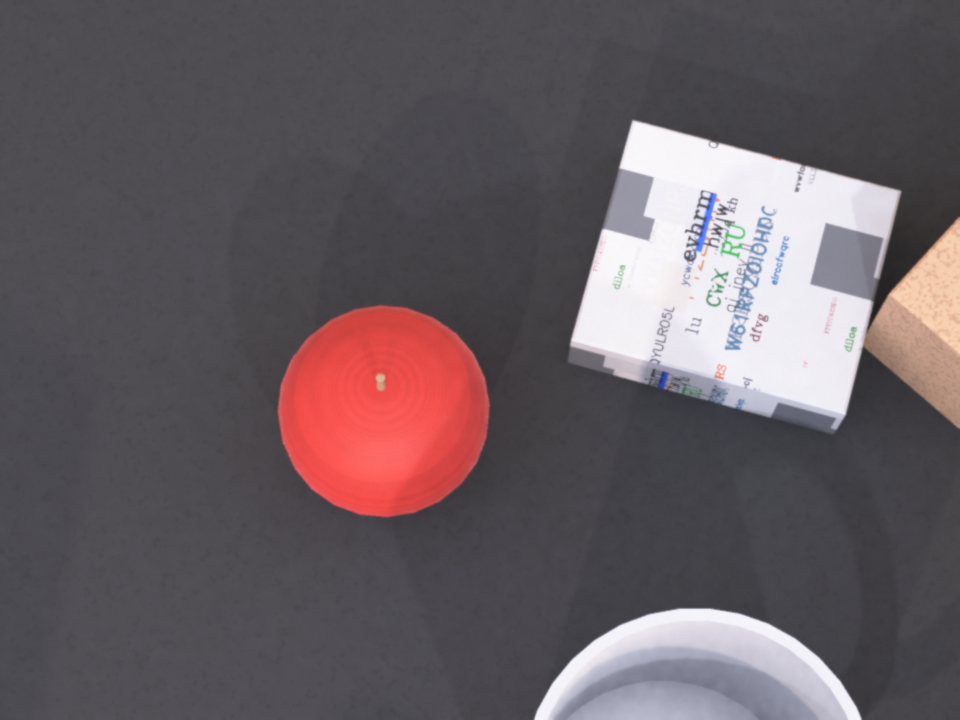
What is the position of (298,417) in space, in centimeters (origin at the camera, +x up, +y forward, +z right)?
(-1.6, 72.8, -5.1)

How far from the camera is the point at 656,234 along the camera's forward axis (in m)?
0.763

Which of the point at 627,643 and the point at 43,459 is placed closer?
the point at 627,643

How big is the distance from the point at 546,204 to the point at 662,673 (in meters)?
0.153

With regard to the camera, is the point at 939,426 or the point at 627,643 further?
the point at 939,426

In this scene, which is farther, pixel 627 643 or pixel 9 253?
pixel 9 253

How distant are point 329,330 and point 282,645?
3.80 inches

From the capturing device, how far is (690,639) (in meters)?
0.675

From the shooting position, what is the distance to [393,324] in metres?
0.730

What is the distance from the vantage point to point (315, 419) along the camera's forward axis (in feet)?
2.373

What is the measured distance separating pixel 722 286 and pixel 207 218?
16.0 centimetres

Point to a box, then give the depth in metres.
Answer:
(734, 277), 0.760 metres

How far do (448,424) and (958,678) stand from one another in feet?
0.561

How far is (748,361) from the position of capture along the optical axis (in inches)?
29.66

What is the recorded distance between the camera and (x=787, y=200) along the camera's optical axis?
766 millimetres

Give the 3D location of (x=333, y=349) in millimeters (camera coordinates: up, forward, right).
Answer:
(3, 727, -41)

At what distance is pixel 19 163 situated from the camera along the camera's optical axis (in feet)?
2.610

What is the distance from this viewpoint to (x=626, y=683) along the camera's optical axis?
2.451ft
